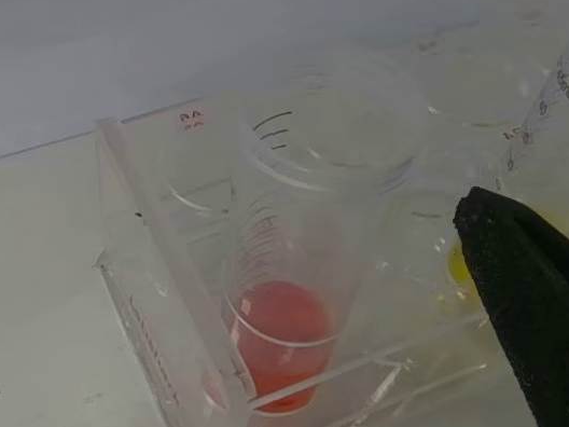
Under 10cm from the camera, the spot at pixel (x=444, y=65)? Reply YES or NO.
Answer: NO.
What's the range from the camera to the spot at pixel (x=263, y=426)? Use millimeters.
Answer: About 204mm.
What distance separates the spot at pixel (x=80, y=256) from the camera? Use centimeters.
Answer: About 23.1cm from the camera.
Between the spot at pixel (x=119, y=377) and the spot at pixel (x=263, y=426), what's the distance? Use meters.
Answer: roughly 0.046m
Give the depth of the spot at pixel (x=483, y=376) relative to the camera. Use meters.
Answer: It's roughly 0.233m from the lens.
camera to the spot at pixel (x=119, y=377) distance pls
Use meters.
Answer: Roughly 0.209m from the viewpoint.
